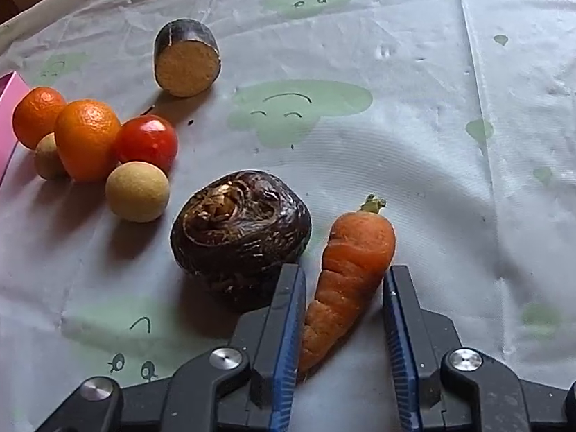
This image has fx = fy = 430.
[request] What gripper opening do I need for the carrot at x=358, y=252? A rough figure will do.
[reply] 16 mm
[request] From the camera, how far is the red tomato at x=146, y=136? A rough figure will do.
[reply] 173 mm
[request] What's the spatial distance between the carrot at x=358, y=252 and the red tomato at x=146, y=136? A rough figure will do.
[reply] 111 mm
